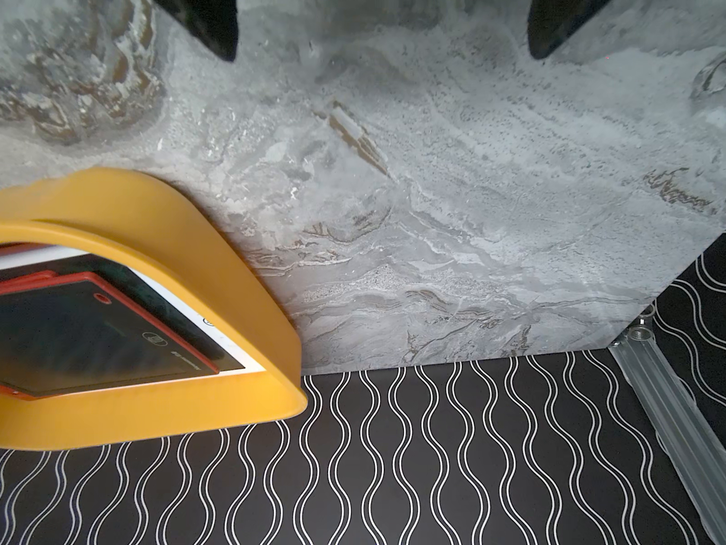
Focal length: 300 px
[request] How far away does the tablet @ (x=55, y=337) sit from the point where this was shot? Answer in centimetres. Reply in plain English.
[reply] The distance from the camera to the tablet @ (x=55, y=337) is 25.0cm.
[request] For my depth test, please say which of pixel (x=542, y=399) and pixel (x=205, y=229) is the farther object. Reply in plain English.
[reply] Between pixel (x=205, y=229) and pixel (x=542, y=399), the one that lies farther from the camera is pixel (x=542, y=399).
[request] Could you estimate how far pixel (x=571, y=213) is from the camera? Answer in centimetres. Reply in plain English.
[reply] The photo places pixel (x=571, y=213) at a depth of 22.2cm.
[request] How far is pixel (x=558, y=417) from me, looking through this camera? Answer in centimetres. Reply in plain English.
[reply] Looking through the camera, pixel (x=558, y=417) is about 38.7cm away.
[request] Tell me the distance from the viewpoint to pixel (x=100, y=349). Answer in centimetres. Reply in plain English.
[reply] The camera is separated from pixel (x=100, y=349) by 27.0cm.
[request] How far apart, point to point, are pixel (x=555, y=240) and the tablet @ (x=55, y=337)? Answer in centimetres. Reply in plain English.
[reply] The Euclidean distance from pixel (x=555, y=240) to the tablet @ (x=55, y=337) measures 40.6cm.
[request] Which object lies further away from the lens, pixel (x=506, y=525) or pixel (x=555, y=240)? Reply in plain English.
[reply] Of pixel (x=506, y=525) and pixel (x=555, y=240), the one with the larger depth is pixel (x=506, y=525).
